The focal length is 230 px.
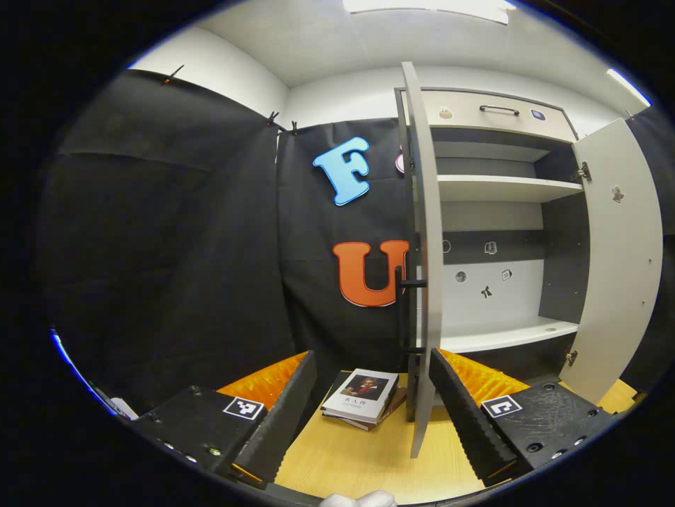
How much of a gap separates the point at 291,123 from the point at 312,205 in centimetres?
59.4

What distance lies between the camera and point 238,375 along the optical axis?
0.694 meters

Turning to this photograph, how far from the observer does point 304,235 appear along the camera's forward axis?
0.864 metres

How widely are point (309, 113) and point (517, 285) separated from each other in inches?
50.22

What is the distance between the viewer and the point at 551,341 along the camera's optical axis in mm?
343

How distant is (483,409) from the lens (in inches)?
2.11

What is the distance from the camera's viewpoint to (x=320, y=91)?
0.993 metres

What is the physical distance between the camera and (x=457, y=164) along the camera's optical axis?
1.737 feet

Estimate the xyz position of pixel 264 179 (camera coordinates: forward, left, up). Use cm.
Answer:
(87.1, 32.1, 35.0)

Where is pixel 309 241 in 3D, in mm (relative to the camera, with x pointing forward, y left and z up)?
(859, 111, 50)

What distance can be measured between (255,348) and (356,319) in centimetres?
43.4

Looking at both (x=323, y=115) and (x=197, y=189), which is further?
(x=323, y=115)

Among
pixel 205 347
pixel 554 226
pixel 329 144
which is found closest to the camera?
pixel 554 226

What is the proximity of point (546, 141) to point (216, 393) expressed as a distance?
0.705m

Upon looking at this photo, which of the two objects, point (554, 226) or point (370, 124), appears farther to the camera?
point (370, 124)

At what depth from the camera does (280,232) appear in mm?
889

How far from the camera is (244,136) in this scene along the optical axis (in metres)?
0.756

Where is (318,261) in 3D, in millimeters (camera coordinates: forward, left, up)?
(848, 71, -34)

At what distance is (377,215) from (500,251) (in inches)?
17.71

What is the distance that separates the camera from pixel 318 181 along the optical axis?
86.8 cm

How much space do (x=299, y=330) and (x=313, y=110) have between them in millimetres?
1216

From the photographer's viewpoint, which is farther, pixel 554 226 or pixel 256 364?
pixel 256 364

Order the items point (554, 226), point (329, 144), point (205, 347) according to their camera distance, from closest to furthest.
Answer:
point (554, 226) < point (205, 347) < point (329, 144)
